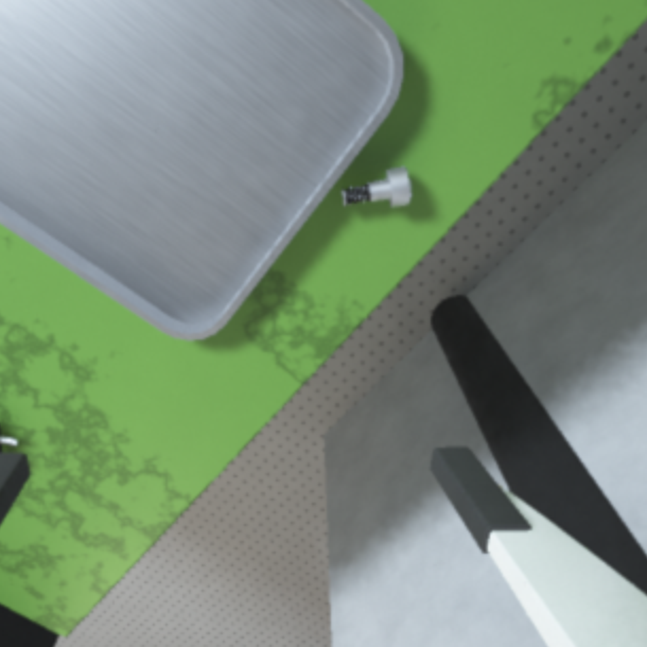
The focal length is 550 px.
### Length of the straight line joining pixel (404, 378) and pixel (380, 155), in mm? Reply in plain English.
Just about 756 millimeters.

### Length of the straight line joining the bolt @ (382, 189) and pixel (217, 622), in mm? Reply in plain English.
Just about 1431 millimeters.

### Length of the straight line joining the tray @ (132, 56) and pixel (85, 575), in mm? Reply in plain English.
Just about 392 millimeters.

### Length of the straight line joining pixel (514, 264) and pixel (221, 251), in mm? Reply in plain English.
Just about 754 millimeters.

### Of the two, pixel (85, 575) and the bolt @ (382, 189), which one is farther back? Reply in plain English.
Pixel (85, 575).

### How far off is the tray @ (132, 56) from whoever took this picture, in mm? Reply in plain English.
Estimated at 274 millimeters.

